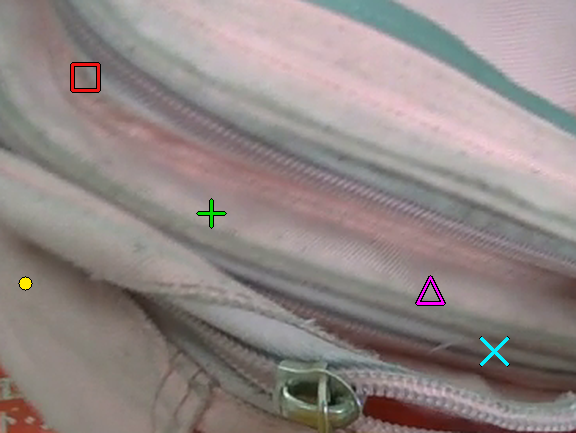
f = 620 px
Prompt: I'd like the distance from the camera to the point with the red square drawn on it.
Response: Approximately 14.1 cm

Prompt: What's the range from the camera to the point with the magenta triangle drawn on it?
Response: Approximately 15.2 cm

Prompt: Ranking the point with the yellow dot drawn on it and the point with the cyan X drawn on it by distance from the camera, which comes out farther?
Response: The point with the cyan X drawn on it

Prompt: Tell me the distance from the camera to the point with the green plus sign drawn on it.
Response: Approximately 13.7 cm

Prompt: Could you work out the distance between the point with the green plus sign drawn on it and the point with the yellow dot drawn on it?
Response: Approximately 4.0 cm

